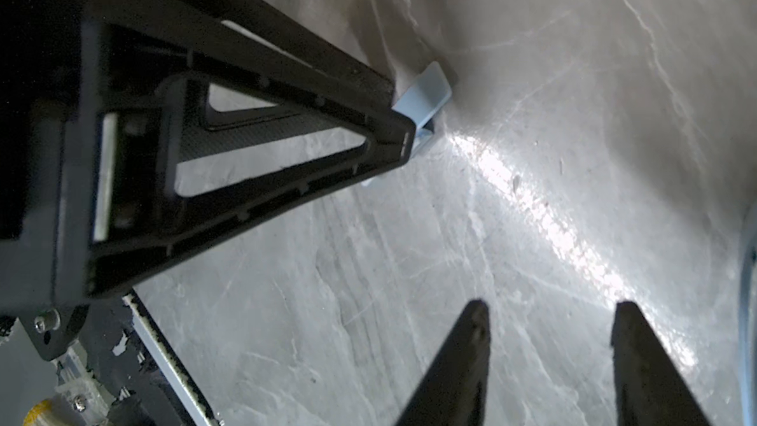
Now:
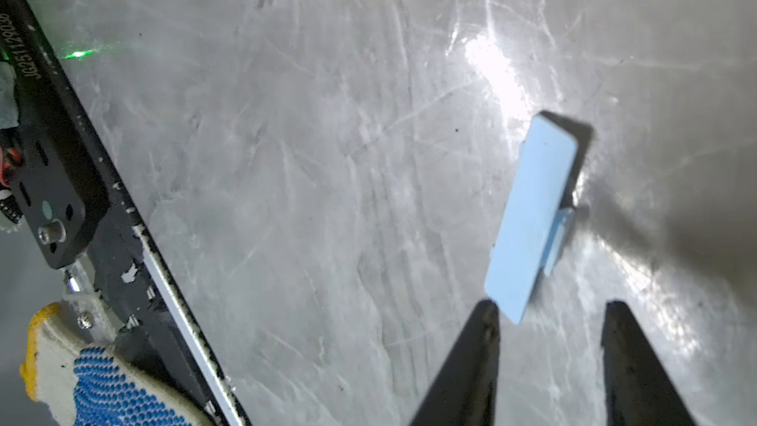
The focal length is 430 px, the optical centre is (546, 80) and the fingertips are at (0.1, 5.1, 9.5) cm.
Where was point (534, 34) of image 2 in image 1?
[414, 46]
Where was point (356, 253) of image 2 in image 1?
[313, 251]
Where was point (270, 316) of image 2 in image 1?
[249, 336]
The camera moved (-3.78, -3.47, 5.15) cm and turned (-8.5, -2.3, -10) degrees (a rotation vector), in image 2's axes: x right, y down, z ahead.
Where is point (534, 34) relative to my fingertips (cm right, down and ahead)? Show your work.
In image 1: (414, 46)
Lens distortion: small
With the camera's turn undone = (414, 46) rotated by (8.5, 2.3, 10) degrees = (443, -40)
Parallax in x = 443 - 534 = -91 px
Pixels from centre = 443 - 546 = -103 px
Depth = (focal length * move right - pixels from centre * move ahead) / parallax = (430 * (-3.78) - (-103) * 5.15) / (-91) = (-1625.4 - (-530.45)) / (-91) = -1094.95 / (-91) = 12.0 cm
Right of the camera = (x - centre x) * depth / focal length = (534 - 546) * 12.0 / 430 = -0.3 cm
Down from the camera = (y - centre y) * depth / focal length = (34 - 80) * 12.0 / 430 = -1.3 cm
From the fingertips = (right, down, depth) - fingertips = (-0.3, -1.3, 12.0) - (0.1, 5.1, 9.5) = (-0.4, -6.4, 2.5) cm
Between the fingers? no
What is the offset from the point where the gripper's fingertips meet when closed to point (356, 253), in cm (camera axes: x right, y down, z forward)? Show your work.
In image 1: (313, 251)
Lens distortion: small
With the camera's turn undone = (313, 251) rotated by (8.5, 2.3, 10) degrees = (324, 140)
Parallax in y = 140 - 253 = -113 px
Pixels from centre = 140 - 80 = 60 px
Depth = (focal length * move down - pixels from centre * move ahead) / parallax = (430 * (-3.47) - 60 * 5.15) / (-113) = (-1492.1 - 309) / (-113) = -1801.1 / (-113) = 15.9 cm
Right of the camera: about -7.1 cm
Down from the camera: about 6.0 cm
From the fingertips = (right, down, depth) - fingertips = (-7.1, 6.0, 15.9) - (0.1, 5.1, 9.5) = (-7.2, 0.9, 6.4) cm
Between the fingers? no
